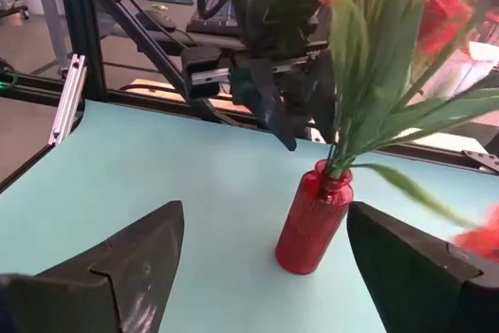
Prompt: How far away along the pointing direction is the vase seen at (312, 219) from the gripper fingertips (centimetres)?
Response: 15.8 centimetres

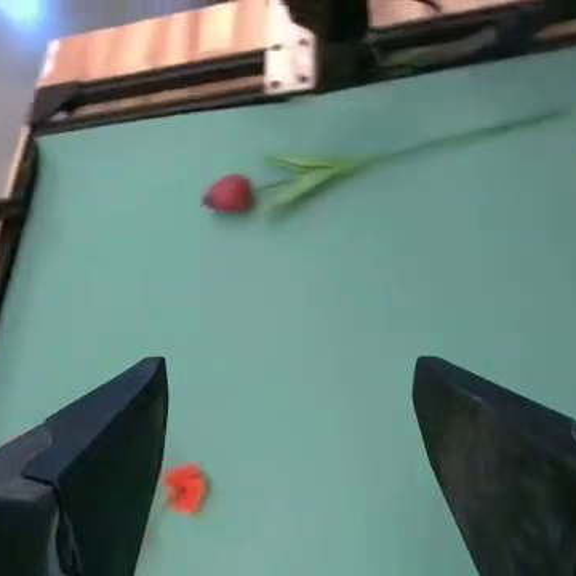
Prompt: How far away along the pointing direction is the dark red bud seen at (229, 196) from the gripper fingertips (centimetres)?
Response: 40.1 centimetres

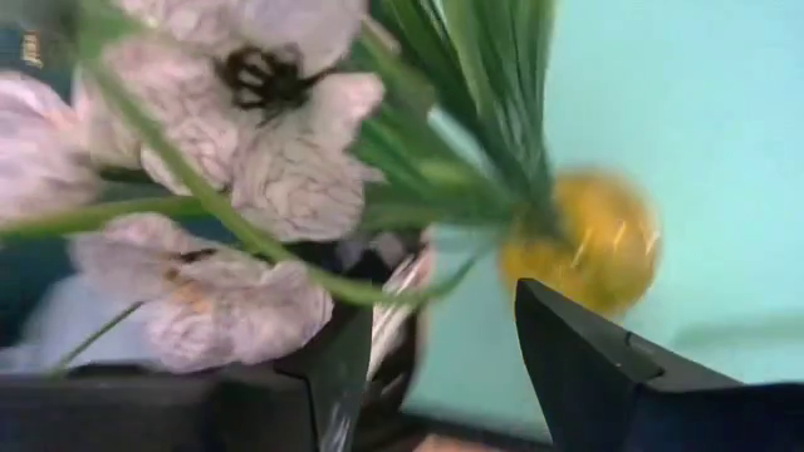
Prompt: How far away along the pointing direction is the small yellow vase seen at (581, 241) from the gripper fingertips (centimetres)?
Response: 6.5 centimetres

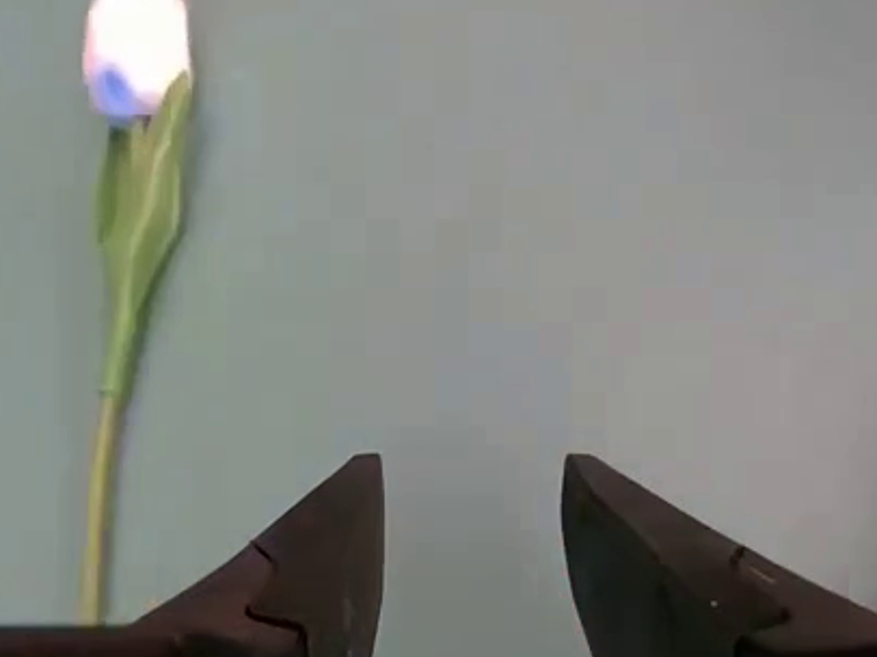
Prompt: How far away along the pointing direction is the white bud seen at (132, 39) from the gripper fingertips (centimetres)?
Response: 15.6 centimetres

